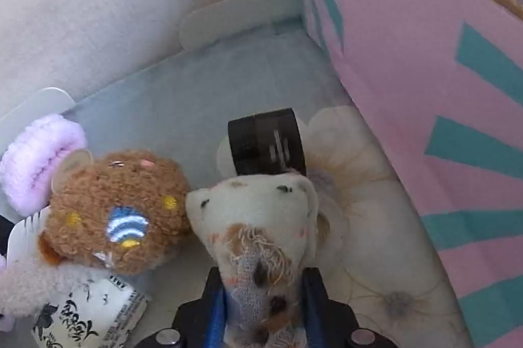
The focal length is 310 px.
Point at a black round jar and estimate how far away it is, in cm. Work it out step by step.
Pixel: (267, 146)
Edge pixels: (231, 154), (301, 140)
Span in the image = sqrt((301 - 231)^2 + (154 - 140)^2) = 71 px
Physical span: about 2.6 cm
Depth = focal length * physical span / span in the image = 310 * 2.6 / 71 = 11.4 cm
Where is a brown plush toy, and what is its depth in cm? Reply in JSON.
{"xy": [120, 207], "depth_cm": 10.7}
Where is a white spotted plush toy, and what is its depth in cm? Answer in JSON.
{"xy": [262, 238], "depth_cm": 9.9}
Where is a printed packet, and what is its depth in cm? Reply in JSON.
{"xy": [89, 324], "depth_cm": 10.6}
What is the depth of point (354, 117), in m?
0.15
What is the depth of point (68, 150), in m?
0.16
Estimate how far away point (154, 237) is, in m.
0.11
